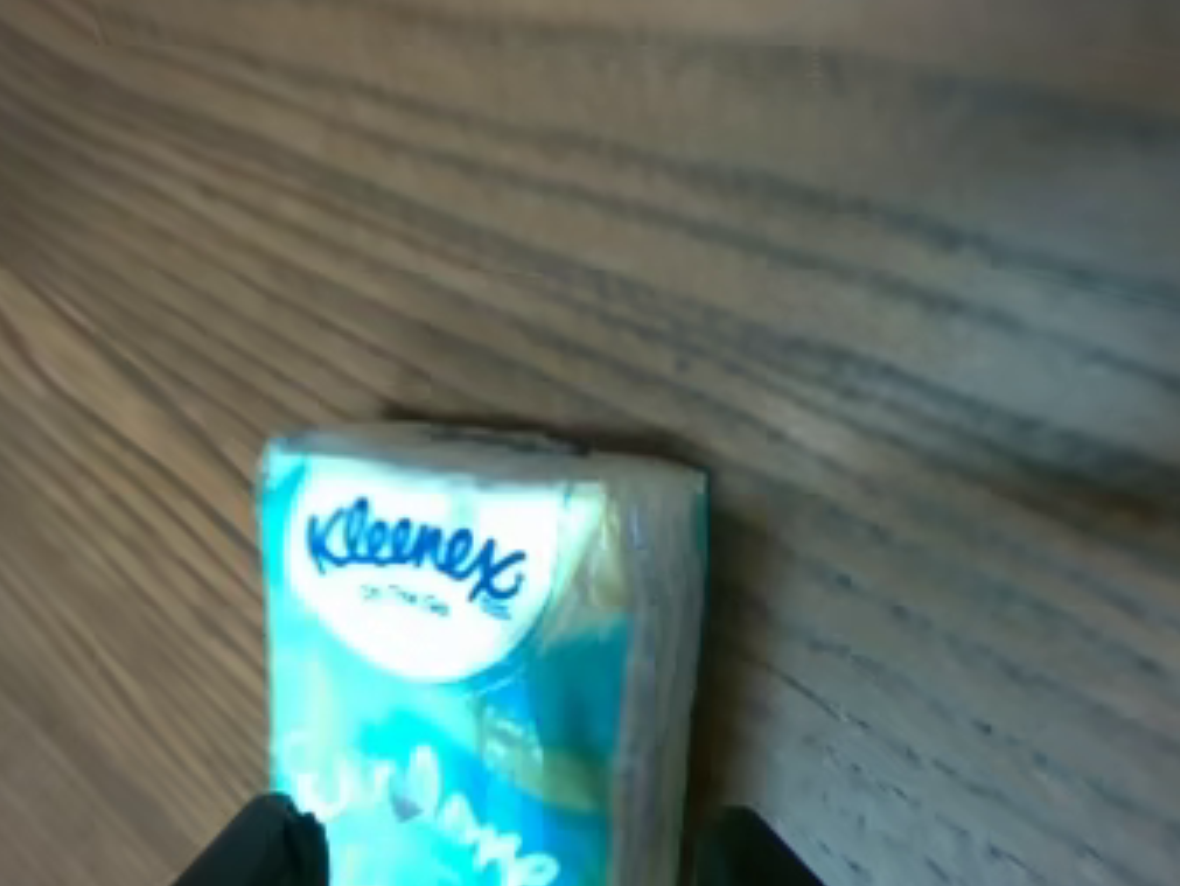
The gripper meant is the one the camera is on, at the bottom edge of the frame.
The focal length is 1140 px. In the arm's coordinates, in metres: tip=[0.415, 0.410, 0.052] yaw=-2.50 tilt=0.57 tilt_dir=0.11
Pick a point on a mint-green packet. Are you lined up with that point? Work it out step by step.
Mint-green packet: at (484, 558)
Spot straight below the gripper: (747, 669)
Gap right in the picture ≈ -0.020 m
Gap up in the picture ≈ 0.018 m
Picture right, in the arm's axes = (cos(yaw), sin(yaw)) = (cos(-2.50), sin(-2.50)) = (-0.801, -0.598)
Picture up, in the arm's axes = (-sin(yaw), cos(yaw)) = (0.598, -0.801)
Move = gap right · picture right + gap up · picture up = -0.020 · (-0.801, -0.598) + 0.018 · (0.598, -0.801) = (0.027, -0.002) m
Goal = tip + move = (0.415, 0.410) + (0.027, -0.002) = (0.442, 0.408) m
Length of the move = √(0.027² + (-0.002)²) = 0.027 m
Lined up (within 0.02 m)? 0.027 ≥ 0.02, so no
